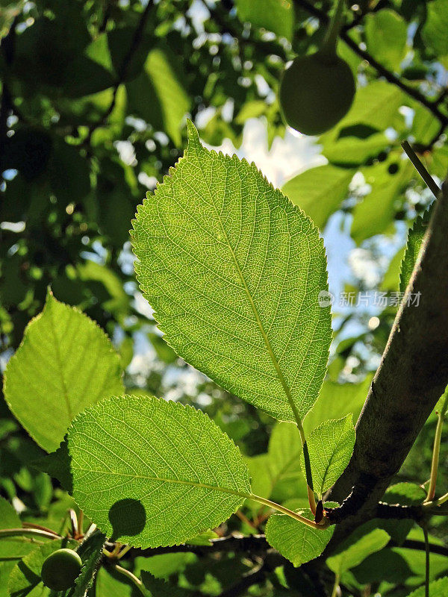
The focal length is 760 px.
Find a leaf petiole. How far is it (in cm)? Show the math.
Position in the image: (290, 513)
Endpoints: (249, 495), (326, 527)
Size in pixels = sqrt((326 - 249)**2 + (527 - 495)**2) = 83 px
True size ~ 2.2 cm
Distance = focal length * true size / size in pixels = 760 * 2.2 / 83 = 20.1 cm
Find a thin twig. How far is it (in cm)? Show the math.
Position in the image: (421, 169)
Endpoints: (403, 141), (438, 195)
Size in pixels = sqrt((438 - 403)**2 + (195 - 141)**2) = 64 px
True size ~ 1.5 cm
Distance = focal length * true size / size in pixels = 760 * 1.5 / 64 = 17.8 cm
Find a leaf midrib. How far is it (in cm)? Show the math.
Position in the image: (254, 312)
Endpoints: (196, 148), (302, 428)
Size in pixels = sqrt((302 - 196)**2 + (428 - 148)**2) = 299 px
True size ~ 7.5 cm
Distance = focal length * true size / size in pixels = 760 * 7.5 / 299 = 19.1 cm
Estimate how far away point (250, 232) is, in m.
0.19
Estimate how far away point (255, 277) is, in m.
0.19
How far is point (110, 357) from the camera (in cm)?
24.8
